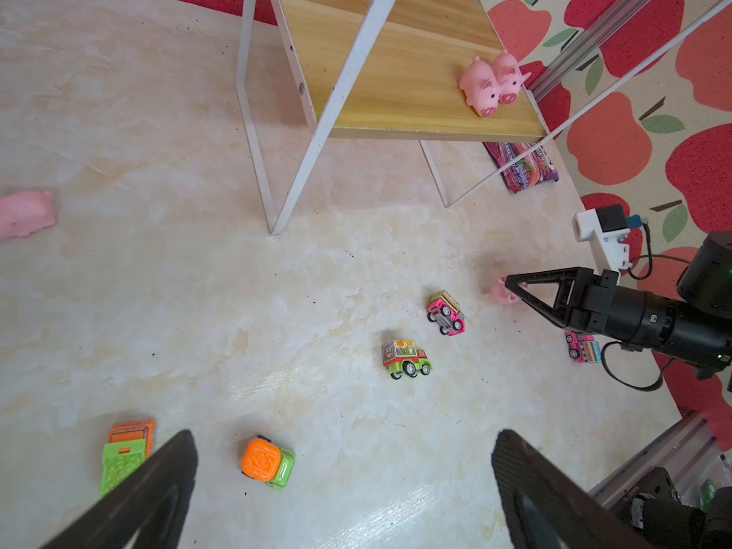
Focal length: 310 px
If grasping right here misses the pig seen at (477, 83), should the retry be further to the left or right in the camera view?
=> right
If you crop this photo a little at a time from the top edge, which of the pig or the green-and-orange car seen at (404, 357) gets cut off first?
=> the pig
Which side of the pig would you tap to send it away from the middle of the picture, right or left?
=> left
